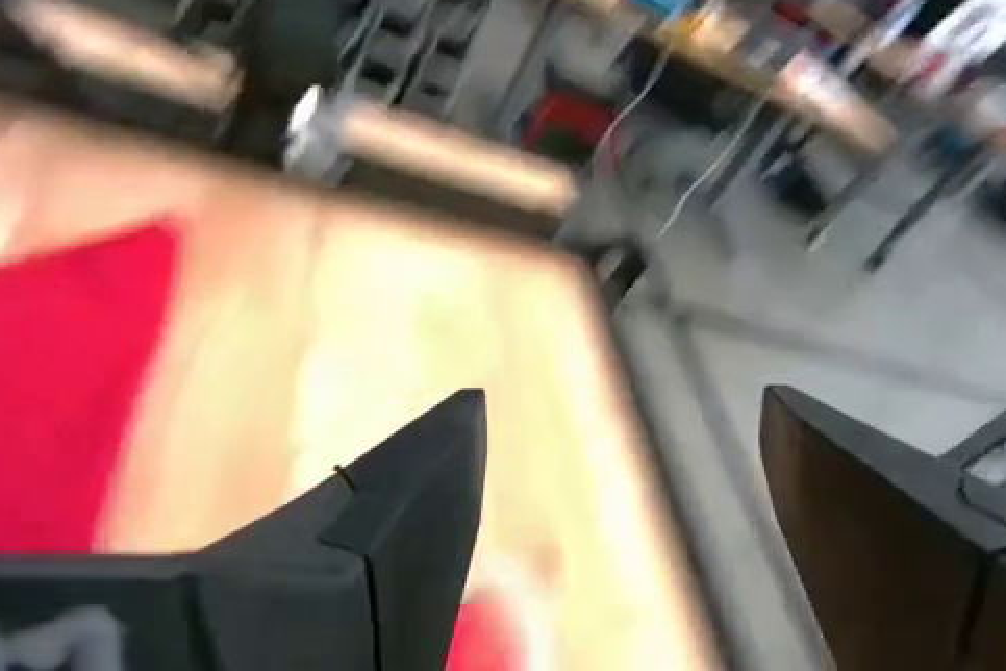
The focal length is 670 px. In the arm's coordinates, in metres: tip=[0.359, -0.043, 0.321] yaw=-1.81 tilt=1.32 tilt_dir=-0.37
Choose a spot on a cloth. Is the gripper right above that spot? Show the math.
Cloth: at (19, 344)
Going straight down, the gripper lands: below the picture
Error right in the picture ≈ -0.219 m
Error up in the picture ≈ 0.229 m
Picture right, in the arm's axes = (cos(yaw), sin(yaw)) = (cos(-1.81), sin(-1.81)) = (-0.237, -0.972)
Picture up, in the arm's axes = (-sin(yaw), cos(yaw)) = (0.972, -0.237)
Move = error right × picture right + error up × picture up = -0.219 × (-0.237, -0.972) + 0.229 × (0.972, -0.237) = (0.274, 0.159) m
Target = tip + move = (0.359, -0.043) + (0.274, 0.159) = (0.633, 0.116) m
Distance to move = √(0.274² + 0.159²) = 0.317 m
Lined up (within 0.02 m)? 0.317 ≥ 0.02, so no
